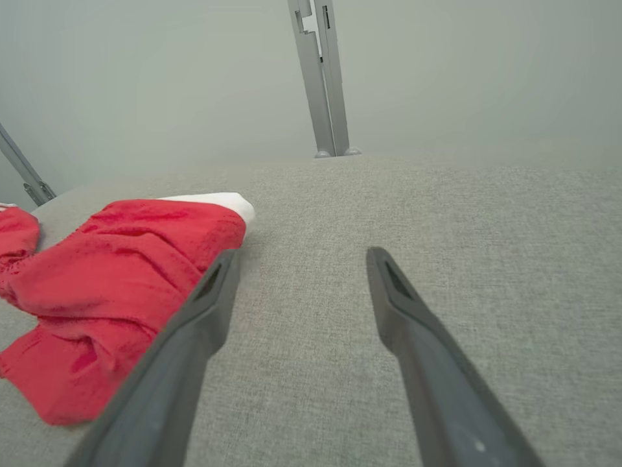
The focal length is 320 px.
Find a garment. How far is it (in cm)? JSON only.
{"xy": [105, 286], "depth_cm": 18.2}
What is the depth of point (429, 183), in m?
0.286
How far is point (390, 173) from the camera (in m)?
0.318
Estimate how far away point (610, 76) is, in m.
0.477
